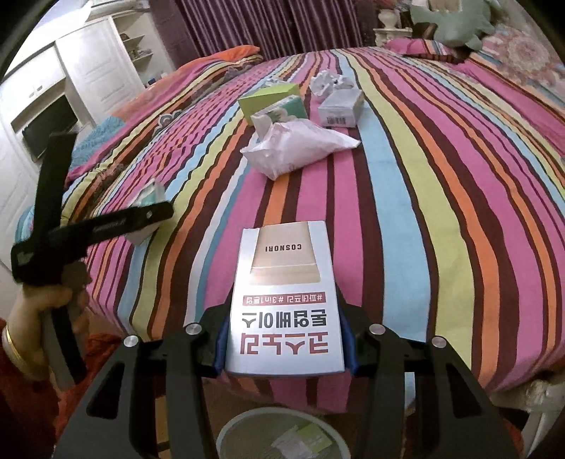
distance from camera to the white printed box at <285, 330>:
8.0cm.
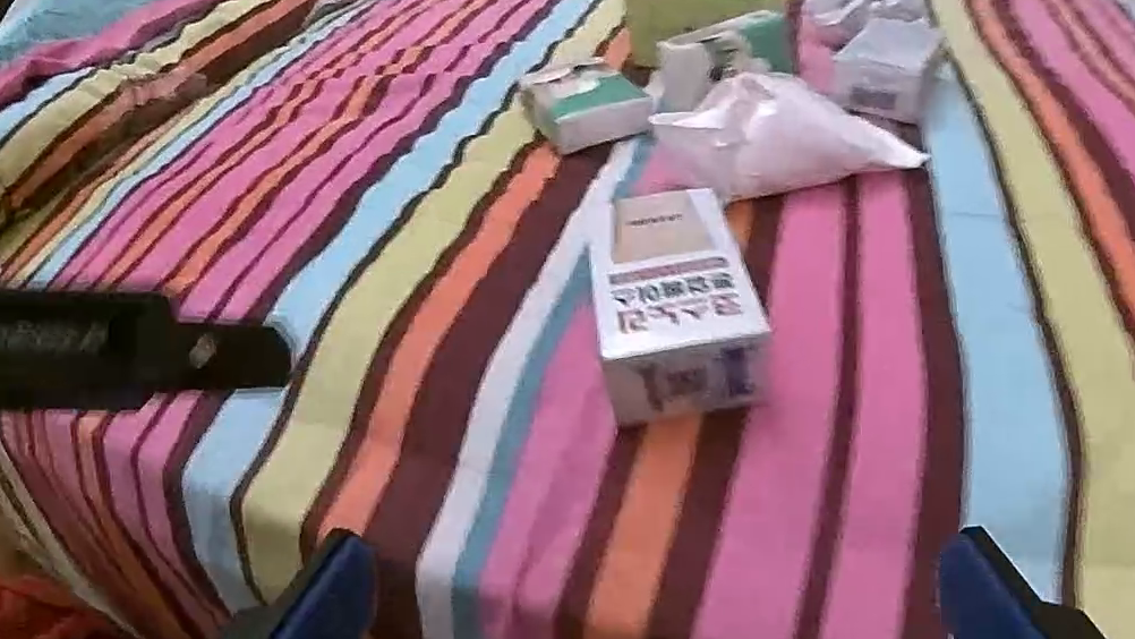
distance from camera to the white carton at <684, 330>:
19.1cm.
